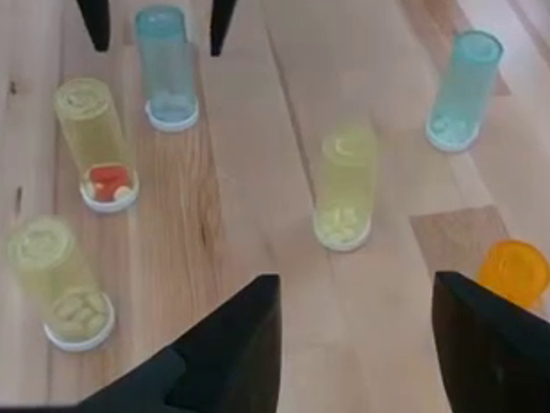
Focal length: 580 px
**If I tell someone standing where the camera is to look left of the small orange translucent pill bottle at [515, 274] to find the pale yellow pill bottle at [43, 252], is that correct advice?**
Yes.

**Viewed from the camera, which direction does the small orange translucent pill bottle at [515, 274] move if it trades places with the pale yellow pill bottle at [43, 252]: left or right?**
Left.

